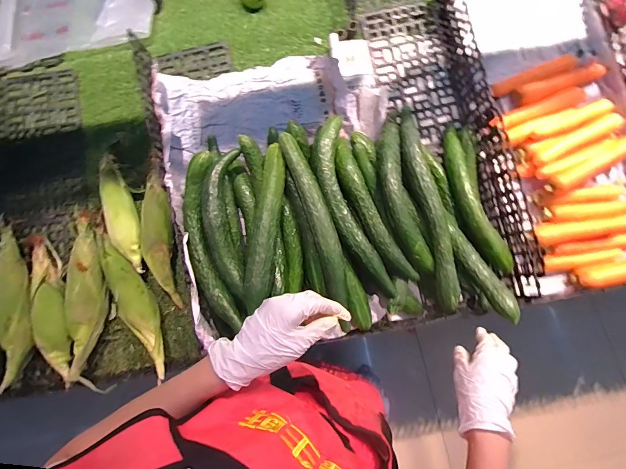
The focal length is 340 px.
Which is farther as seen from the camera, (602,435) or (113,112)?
(602,435)

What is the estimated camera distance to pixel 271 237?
635mm

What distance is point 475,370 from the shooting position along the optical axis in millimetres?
451

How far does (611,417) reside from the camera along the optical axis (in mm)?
1292

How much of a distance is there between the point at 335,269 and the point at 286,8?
2.206 feet

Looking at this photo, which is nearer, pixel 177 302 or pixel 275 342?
pixel 275 342

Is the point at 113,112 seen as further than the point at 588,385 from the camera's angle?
No

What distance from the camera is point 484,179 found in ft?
2.509

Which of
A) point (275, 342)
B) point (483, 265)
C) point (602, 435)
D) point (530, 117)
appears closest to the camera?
point (275, 342)

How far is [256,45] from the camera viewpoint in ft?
2.682

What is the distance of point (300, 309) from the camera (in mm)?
376

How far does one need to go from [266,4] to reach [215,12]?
128 mm

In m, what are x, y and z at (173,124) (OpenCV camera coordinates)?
(-0.311, -0.244, 0.747)

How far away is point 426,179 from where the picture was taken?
2.237 ft

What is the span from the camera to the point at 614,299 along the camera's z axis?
130.8 cm

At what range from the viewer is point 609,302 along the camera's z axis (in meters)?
1.319

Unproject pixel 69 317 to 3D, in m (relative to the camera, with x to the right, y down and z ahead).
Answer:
(-0.470, 0.161, 0.637)

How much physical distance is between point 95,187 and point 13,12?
1.657ft

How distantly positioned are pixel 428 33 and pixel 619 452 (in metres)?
1.594

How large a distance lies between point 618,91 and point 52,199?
1.284 metres

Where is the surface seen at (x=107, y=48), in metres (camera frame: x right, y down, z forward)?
(-0.479, -0.433, 0.784)

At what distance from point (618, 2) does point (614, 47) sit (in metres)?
0.086

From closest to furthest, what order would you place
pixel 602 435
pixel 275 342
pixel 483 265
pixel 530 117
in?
pixel 275 342, pixel 483 265, pixel 530 117, pixel 602 435
